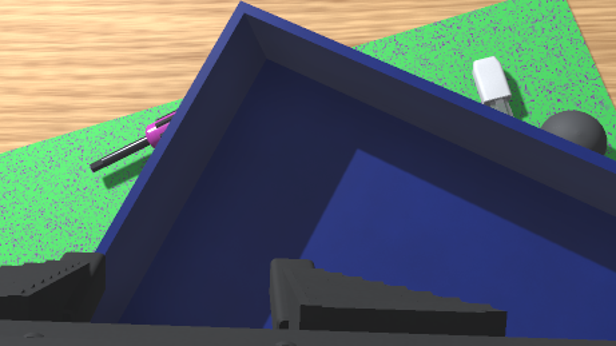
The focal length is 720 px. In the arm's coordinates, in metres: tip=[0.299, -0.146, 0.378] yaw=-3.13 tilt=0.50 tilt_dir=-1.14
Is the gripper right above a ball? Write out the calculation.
Ball: at (577, 130)
Going straight down, the gripper lands at: (335, 318)
Error right in the image ≈ 0.150 m
Error up in the image ≈ 0.111 m
Image right, in the arm's axes = (cos(yaw), sin(yaw)) = (cos(-3.13), sin(-3.13)) = (-1.000, -0.012)
Image up, in the arm's axes = (-sin(yaw), cos(yaw)) = (0.012, -1.000)
Move = error right × image right + error up × image up = 0.150 × (-1.000, -0.012) + 0.111 × (0.012, -1.000) = (-0.149, -0.113) m
Target = tip + move = (0.299, -0.146) + (-0.149, -0.113) = (0.150, -0.259) m
Distance to move = √((-0.149)² + (-0.113)²) = 0.187 m
Lined up (within 0.02 m)? 0.187 ≥ 0.02, so no
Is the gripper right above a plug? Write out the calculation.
Plug: at (492, 84)
Going straight down, the gripper lands at: (335, 318)
Error right in the image ≈ 0.108 m
Error up in the image ≈ 0.152 m
Image right, in the arm's axes = (cos(yaw), sin(yaw)) = (cos(-3.13), sin(-3.13)) = (-1.000, -0.012)
Image up, in the arm's axes = (-sin(yaw), cos(yaw)) = (0.012, -1.000)
Move = error right × image right + error up × image up = 0.108 × (-1.000, -0.012) + 0.152 × (0.012, -1.000) = (-0.106, -0.153) m
Target = tip + move = (0.299, -0.146) + (-0.106, -0.153) = (0.193, -0.299) m
Distance to move = √((-0.106)² + (-0.153)²) = 0.186 m
Lined up (within 0.02 m)? 0.186 ≥ 0.02, so no
